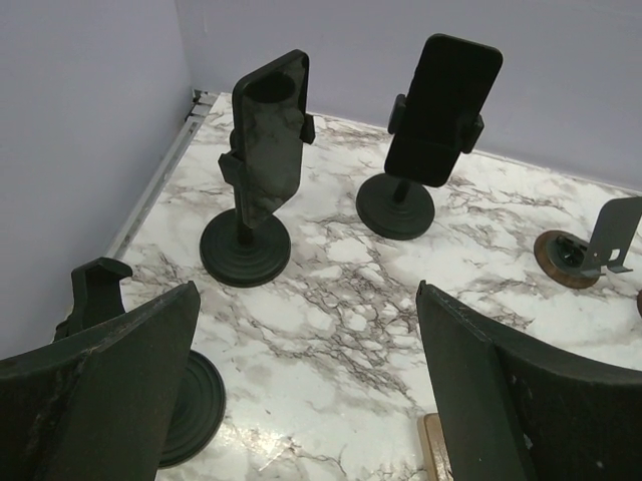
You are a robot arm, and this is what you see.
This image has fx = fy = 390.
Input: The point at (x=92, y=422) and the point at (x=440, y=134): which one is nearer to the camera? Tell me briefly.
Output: The point at (x=92, y=422) is closest.
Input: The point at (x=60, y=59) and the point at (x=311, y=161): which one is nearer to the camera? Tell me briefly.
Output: The point at (x=60, y=59) is closest.
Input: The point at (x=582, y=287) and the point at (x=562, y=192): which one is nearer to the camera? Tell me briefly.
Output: The point at (x=582, y=287) is closest.
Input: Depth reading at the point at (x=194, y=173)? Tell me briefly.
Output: 55.5 centimeters or so.
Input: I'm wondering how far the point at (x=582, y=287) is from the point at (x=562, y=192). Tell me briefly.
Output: That's roughly 17.7 centimeters.
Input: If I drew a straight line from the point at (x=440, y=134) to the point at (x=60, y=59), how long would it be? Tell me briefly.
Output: Around 37.7 centimeters.
